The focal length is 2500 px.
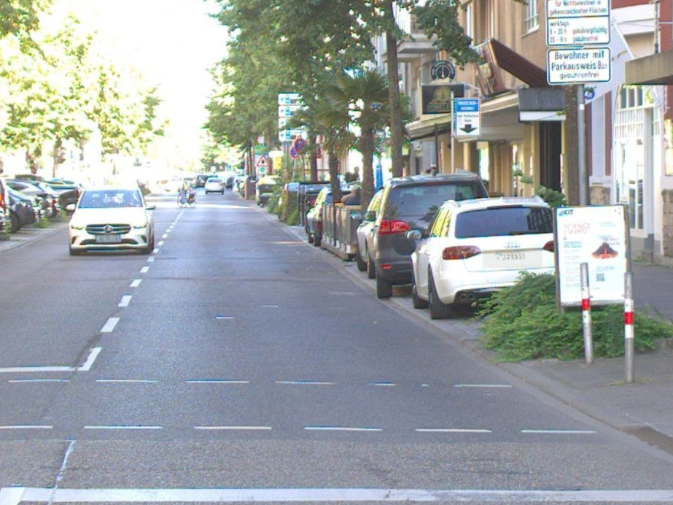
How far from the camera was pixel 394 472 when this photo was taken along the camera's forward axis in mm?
14024

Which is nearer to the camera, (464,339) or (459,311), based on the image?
(464,339)

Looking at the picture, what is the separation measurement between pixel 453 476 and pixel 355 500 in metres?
1.38

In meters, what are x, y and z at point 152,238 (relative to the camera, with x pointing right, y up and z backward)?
(-4.09, 0.29, -55.61)

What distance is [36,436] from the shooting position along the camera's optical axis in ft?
52.6

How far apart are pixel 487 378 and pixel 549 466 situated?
7060mm

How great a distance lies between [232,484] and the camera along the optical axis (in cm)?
1326

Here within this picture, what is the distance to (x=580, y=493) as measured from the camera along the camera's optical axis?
43.2 feet

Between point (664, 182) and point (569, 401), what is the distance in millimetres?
24047

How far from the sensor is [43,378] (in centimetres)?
2058

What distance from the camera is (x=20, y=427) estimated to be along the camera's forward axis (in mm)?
16449

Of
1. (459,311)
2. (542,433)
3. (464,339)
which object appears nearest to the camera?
(542,433)

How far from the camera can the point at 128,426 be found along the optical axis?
16500mm

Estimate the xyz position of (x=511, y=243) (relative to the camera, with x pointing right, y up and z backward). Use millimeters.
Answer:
(2028, 103, -28914)

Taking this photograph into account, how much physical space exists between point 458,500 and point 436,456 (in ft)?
7.44

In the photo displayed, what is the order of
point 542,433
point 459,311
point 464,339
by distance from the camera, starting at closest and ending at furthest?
1. point 542,433
2. point 464,339
3. point 459,311

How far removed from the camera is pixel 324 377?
2114 centimetres

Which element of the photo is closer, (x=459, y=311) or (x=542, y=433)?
(x=542, y=433)

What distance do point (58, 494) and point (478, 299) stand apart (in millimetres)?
16642

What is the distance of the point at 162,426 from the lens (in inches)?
653

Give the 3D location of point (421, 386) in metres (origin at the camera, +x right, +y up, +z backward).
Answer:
(0.70, -1.09, -20.53)

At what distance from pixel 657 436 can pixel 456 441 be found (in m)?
1.29
